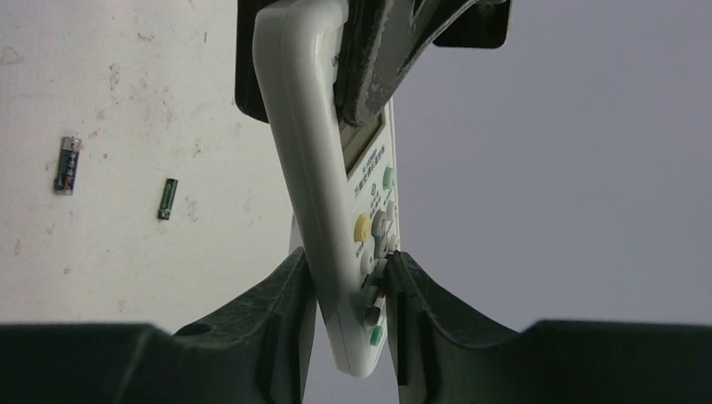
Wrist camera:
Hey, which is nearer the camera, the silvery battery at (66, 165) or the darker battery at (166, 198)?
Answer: silvery battery
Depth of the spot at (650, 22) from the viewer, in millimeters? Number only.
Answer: 644
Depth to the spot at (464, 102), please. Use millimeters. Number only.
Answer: 746
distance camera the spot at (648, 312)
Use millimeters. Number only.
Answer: 658
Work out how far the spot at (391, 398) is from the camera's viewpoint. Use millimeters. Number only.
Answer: 805
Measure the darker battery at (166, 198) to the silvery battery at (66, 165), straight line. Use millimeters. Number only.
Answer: 119
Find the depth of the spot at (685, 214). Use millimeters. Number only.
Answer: 632
